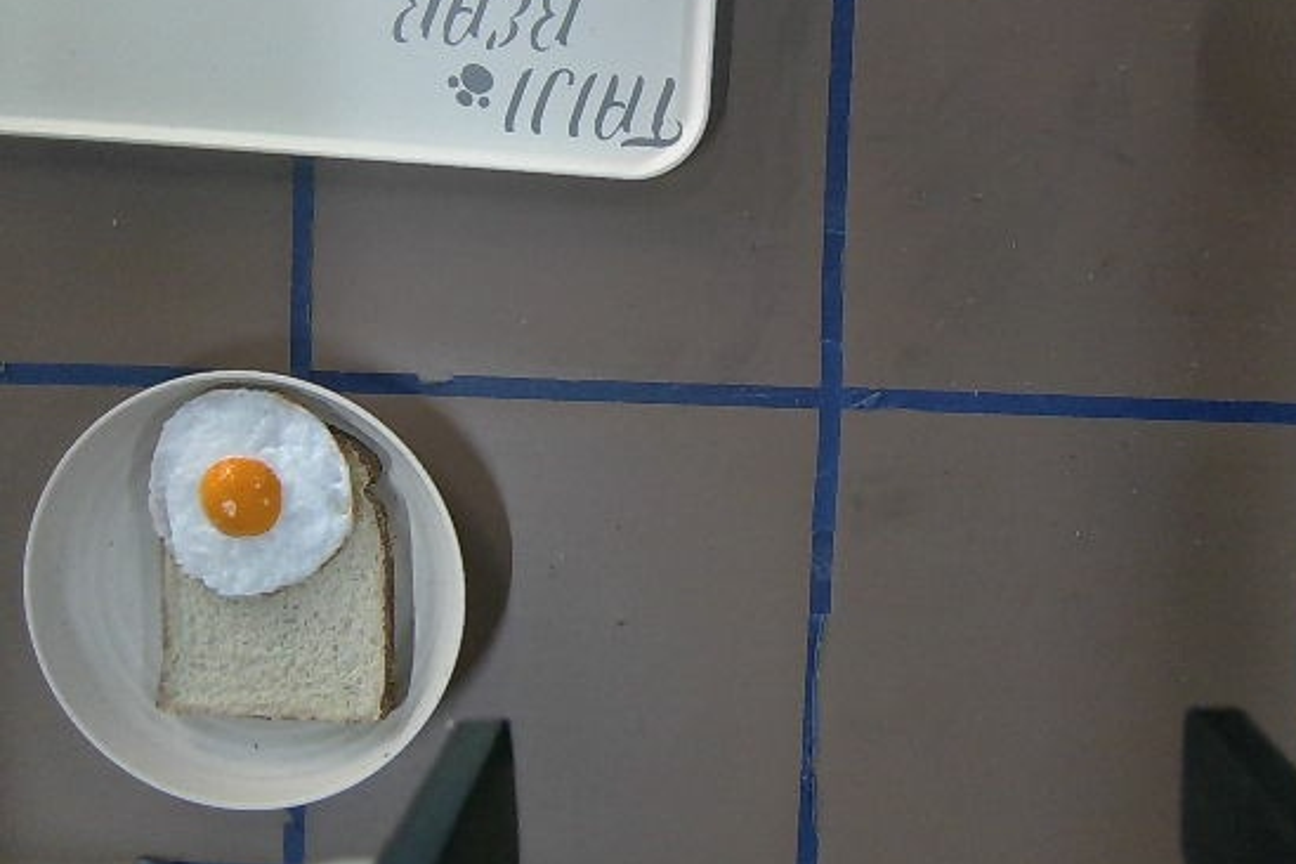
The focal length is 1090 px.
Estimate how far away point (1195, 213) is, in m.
0.50
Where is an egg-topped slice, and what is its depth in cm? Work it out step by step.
Position in the image: (249, 485)
Edge pixels: (250, 390), (250, 593)
Apparent size = 593 − 390 = 203 px
Actual size ≈ 9.1 cm
Distance from the camera = focal length × actual size ÷ apparent size = 1090 × 9.1 ÷ 203 = 48.9 cm
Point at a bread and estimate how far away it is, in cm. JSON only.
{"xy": [300, 650], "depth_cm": 49.9}
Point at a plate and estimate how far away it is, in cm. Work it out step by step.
Position in the image: (90, 579)
Edge pixels: (24, 590), (463, 590)
Apparent size = 463 − 24 = 439 px
Actual size ≈ 19.8 cm
Distance from the camera = focal length × actual size ÷ apparent size = 1090 × 19.8 ÷ 439 = 49.2 cm
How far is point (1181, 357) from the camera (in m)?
0.51
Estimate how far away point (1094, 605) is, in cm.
51.5
